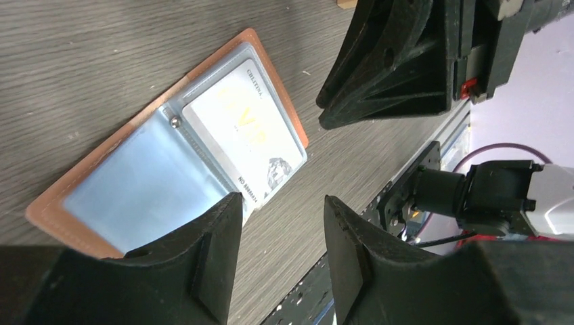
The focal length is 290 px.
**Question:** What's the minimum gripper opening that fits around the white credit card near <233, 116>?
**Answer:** Approx. 2.1 in.

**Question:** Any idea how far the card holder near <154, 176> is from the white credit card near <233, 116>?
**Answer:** Approx. 2.2 in.

